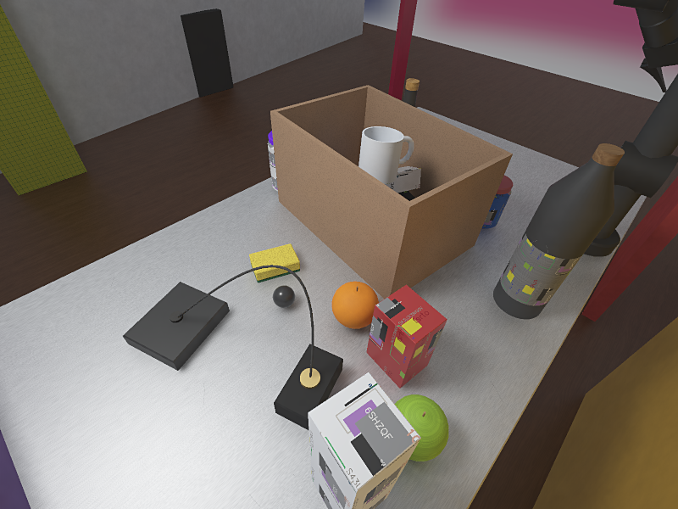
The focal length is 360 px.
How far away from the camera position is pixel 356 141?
90.1cm

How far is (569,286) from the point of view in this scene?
27.92 inches

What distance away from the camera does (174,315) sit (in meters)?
0.59

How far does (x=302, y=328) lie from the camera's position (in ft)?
2.02

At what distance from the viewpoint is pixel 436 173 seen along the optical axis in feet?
2.53

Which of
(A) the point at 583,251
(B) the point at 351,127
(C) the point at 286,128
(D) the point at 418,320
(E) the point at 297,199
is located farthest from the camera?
(B) the point at 351,127

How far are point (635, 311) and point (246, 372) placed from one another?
1961 mm

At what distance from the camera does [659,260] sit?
1996 mm

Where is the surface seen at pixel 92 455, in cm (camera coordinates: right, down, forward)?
(-32.0, 26.0, 46.7)

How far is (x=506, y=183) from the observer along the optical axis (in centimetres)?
76.0

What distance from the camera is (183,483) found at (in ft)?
1.47

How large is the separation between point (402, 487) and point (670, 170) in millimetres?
684

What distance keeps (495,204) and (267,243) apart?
49.3cm

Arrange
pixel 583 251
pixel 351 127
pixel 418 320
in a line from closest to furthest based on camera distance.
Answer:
pixel 418 320
pixel 583 251
pixel 351 127

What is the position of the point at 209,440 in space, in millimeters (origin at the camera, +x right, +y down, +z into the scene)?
(-174, 251, 485)

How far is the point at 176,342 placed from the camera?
557 mm

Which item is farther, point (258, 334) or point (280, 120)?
point (280, 120)

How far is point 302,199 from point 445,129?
320 millimetres

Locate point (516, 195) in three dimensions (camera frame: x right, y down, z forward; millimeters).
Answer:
(456, -151, 924)

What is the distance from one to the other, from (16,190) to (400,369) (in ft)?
8.70

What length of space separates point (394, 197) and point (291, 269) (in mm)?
266

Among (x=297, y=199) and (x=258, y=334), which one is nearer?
(x=258, y=334)
